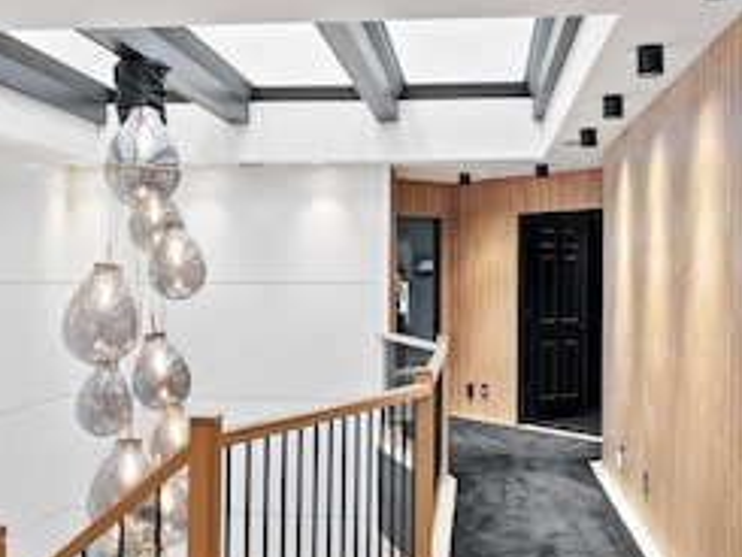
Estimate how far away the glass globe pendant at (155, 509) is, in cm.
347.8
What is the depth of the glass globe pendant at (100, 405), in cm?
421.5
